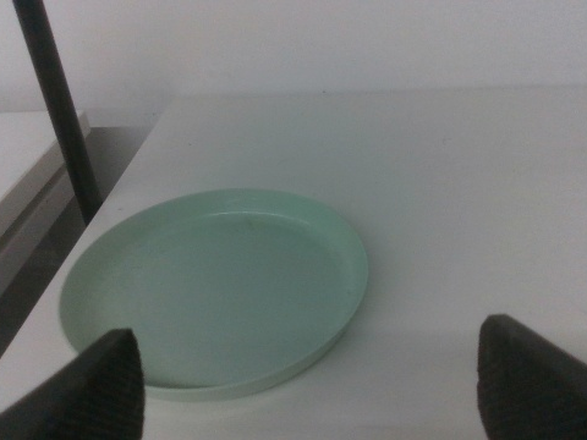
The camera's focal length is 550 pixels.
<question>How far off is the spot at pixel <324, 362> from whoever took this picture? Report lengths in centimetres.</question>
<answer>Its depth is about 29.7 cm.</answer>
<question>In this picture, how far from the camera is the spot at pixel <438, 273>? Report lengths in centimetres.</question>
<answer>Maybe 35.7 cm.</answer>
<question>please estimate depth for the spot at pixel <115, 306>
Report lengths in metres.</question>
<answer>About 0.346 m from the camera.</answer>
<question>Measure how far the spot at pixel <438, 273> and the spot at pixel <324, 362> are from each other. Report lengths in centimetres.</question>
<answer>About 10.6 cm apart.</answer>
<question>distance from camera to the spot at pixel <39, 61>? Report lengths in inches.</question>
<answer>Roughly 15.3 in.</answer>
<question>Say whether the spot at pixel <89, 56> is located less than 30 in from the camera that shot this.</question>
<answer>Yes.</answer>
